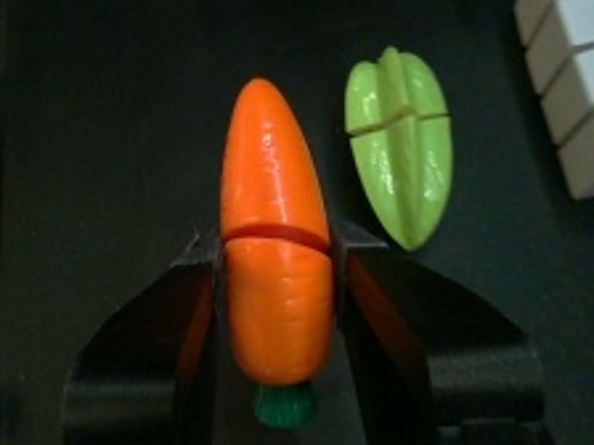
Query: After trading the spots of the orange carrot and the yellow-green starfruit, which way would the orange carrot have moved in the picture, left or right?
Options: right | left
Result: right
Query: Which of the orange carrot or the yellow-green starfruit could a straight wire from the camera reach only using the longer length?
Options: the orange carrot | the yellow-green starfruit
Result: the yellow-green starfruit
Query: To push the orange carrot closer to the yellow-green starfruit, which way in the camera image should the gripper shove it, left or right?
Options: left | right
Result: right
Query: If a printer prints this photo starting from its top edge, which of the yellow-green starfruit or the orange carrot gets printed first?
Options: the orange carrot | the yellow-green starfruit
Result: the yellow-green starfruit
